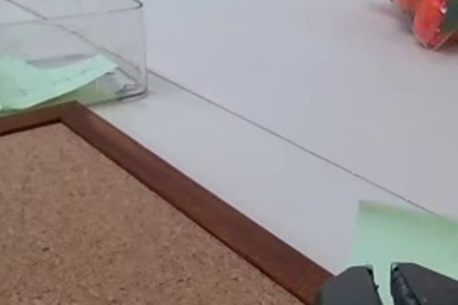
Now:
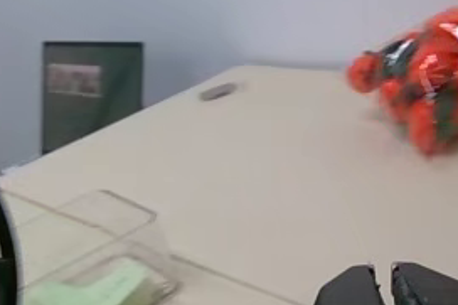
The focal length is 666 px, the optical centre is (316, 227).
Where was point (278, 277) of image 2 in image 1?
[254, 108]
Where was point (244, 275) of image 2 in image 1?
[218, 99]
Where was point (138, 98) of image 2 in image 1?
out of view
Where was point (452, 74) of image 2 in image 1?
out of view
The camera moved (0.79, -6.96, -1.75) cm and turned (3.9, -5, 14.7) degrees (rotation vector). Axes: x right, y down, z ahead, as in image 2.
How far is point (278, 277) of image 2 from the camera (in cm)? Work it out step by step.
Match in image 1: (254, 108)
Lens distortion: small
With the camera's turn undone = (254, 108) rotated by (-3.9, 5, -14.7) degrees = (290, 166)
Parallax in y = 166 - 277 = -111 px
Pixels from centre = 166 - 227 = -61 px
Depth = (focal length · move down - pixels from centre · move ahead) / parallax = (666 · (-6.96) - (-61) · (-1.75)) / (-111) = (-4635.36 - 106.75) / (-111) = -4742.11 / (-111) = 42.7 cm
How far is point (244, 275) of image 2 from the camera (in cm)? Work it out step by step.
Match in image 1: (218, 99)
Lens distortion: small
With the camera's turn undone = (218, 99) rotated by (-3.9, 5, -14.7) degrees = (254, 167)
Parallax in y = 167 - 275 = -108 px
Pixels from centre = 167 - 227 = -60 px
Depth = (focal length · move down - pixels from centre · move ahead) / parallax = (666 · (-6.96) - (-60) · (-1.75)) / (-108) = (-4635.36 - 105) / (-108) = -4740.36 / (-108) = 43.9 cm
